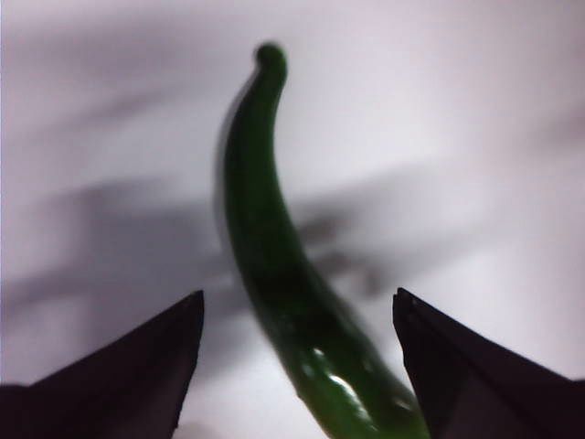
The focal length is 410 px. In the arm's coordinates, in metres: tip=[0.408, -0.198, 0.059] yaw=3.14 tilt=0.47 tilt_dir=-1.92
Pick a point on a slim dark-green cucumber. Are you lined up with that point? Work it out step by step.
Slim dark-green cucumber: pixel (284, 265)
Going straight down, the gripper lands at: (293, 300)
Gap right in the picture ≈ -0.003 m
Gap up in the picture ≈ 0.012 m
Picture right, in the arm's axes = (cos(yaw), sin(yaw)) = (cos(3.14), sin(3.14)) = (-1.000, 0.002)
Picture up, in the arm's axes = (-sin(yaw), cos(yaw)) = (-0.002, -1.000)
Move = gap right × picture right + gap up × picture up = -0.003 × (-1.000, 0.002) + 0.012 × (-0.002, -1.000) = (0.003, -0.012) m
New position = tip + move = (0.408, -0.198) + (0.003, -0.012) = (0.411, -0.210) m
Length of the move = √(0.003² + (-0.012)²) = 0.012 m
Lined up (within 0.02 m)? 0.012 < 0.02, so yes
